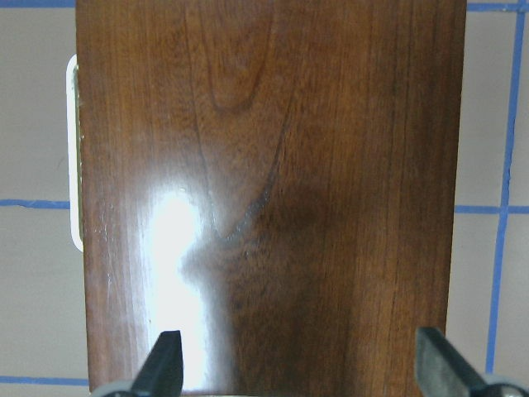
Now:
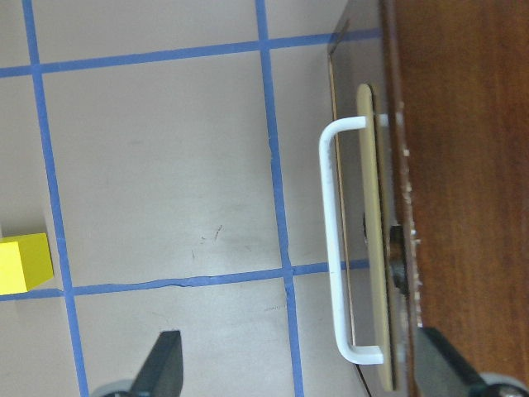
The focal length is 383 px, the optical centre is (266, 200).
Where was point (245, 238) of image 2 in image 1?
hidden
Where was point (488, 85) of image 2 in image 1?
[139, 23]
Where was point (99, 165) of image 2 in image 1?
out of view
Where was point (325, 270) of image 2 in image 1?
hidden
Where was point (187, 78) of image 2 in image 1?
[44, 26]
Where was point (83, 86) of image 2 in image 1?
out of view
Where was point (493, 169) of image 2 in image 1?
[140, 88]
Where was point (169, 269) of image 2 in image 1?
[16, 191]
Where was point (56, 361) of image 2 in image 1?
out of view
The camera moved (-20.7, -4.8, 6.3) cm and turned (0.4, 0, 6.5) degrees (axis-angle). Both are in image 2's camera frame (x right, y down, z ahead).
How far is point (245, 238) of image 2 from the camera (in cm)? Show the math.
Same point in image 1: hidden, so can't triangulate
Depth ≈ 41.5 cm
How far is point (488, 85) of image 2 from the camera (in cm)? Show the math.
Same point in image 1: (139, 23)
Lens distortion: small
With the camera's turn undone = (139, 23) rotated by (-0.4, 0, -6.5) degrees = (120, 42)
Disparity in x = 120 − 488 = -368 px
Pixels from centre = 120 − 266 = -146 px
Depth = (focal length × move right − pixels from centre × move ahead) ÷ disparity = (383 × (-20.7) − (-146) × 6.3) ÷ (-368) = (-7928.1 − (-919.8)) ÷ (-368) = -7008.3 ÷ (-368) = 19.0 cm
